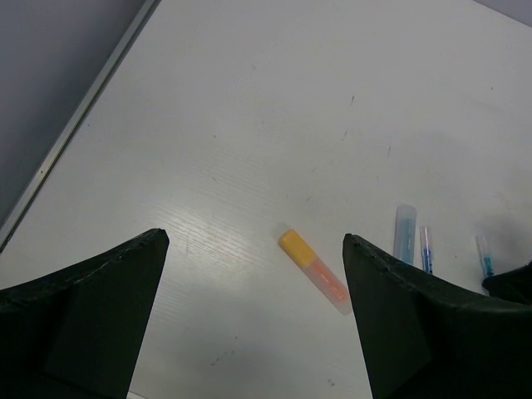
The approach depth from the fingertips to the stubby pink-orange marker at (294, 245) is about 11.8 cm.
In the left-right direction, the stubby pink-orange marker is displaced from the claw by 3.8 cm right.
